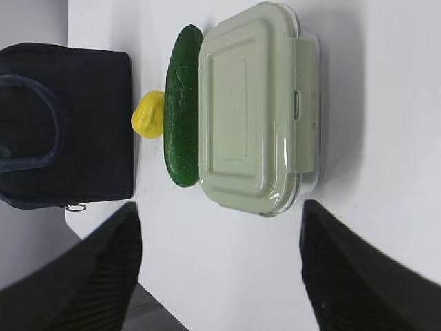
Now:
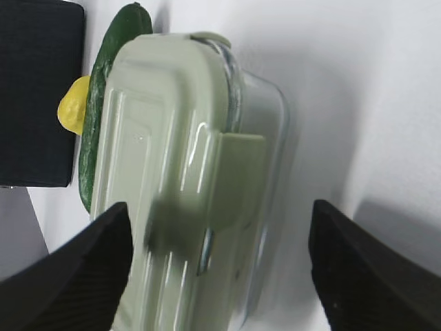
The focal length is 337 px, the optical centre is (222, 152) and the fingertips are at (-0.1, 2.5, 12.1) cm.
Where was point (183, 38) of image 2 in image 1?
[258, 4]
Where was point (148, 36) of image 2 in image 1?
[229, 18]
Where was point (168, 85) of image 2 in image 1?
[255, 28]
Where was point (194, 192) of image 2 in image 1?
[285, 72]
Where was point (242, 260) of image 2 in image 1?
[314, 118]
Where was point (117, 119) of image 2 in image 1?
[214, 72]
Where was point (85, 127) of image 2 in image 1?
[166, 115]
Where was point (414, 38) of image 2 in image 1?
out of view
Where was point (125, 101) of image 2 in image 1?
[219, 58]
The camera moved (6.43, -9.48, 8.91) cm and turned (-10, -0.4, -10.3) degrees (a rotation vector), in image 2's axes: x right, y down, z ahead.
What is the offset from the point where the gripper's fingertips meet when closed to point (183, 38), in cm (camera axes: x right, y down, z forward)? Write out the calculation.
Match in image 1: (258, 4)
Lens distortion: small
Corrected for the turn = (258, 4) rotated by (10, 0.4, 10.3) degrees = (298, -62)
Parallax in x = 298 - 183 = 115 px
Pixels from centre = 298 - 222 = 76 px
Depth = (focal length * move right - pixels from centre * move ahead) / parallax = (337 * 6.43 - 76 * 8.91) / 115 = (2166.91 - 677.16) / 115 = 1489.75 / 115 = 13.0 cm
Right of the camera = (x - centre x) * depth / focal length = (183 - 222) * 13.0 / 337 = -1.5 cm
Down from the camera = (y - centre y) * depth / focal length = (38 - 152) * 13.0 / 337 = -4.4 cm
From the fingertips = (right, down, depth) - fingertips = (-1.5, -4.4, 13.0) - (-0.1, 2.5, 12.1) = (-1.4, -6.9, 0.9) cm
Between the fingers? no
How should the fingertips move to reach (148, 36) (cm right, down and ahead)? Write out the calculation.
Match in image 1: (229, 18)
Lens distortion: small
Corrected for the turn = (229, 18) rotated by (10, 0.4, 10.3) degrees = (264, -52)
Parallax in x = 264 - 148 = 116 px
Pixels from centre = 264 - 222 = 42 px
Depth = (focal length * move right - pixels from centre * move ahead) / parallax = (337 * 6.43 - 42 * 8.91) / 116 = (2166.91 - 374.22) / 116 = 1792.69 / 116 = 15.5 cm
Right of the camera = (x - centre x) * depth / focal length = (148 - 222) * 15.5 / 337 = -3.4 cm
Down from the camera = (y - centre y) * depth / focal length = (36 - 152) * 15.5 / 337 = -5.3 cm
From the fingertips = (right, down, depth) - fingertips = (-3.4, -5.3, 15.5) - (-0.1, 2.5, 12.1) = (-3.3, -7.8, 3.4) cm
Between the fingers? no
